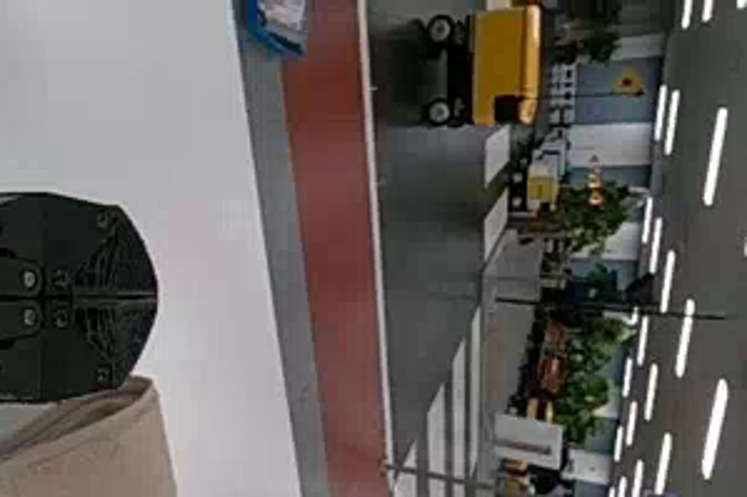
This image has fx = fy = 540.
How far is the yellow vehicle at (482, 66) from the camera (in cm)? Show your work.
Physical size ~ 64.9 cm
Edge pixels: (448, 66), (538, 66)
Size in pixels = 538 - 448 = 90 px
Distance = focal length * physical size / size in pixels = 540 * 64.9 / 90 = 389.4 cm
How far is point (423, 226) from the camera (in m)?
4.160
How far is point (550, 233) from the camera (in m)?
8.348
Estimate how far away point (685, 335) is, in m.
8.048
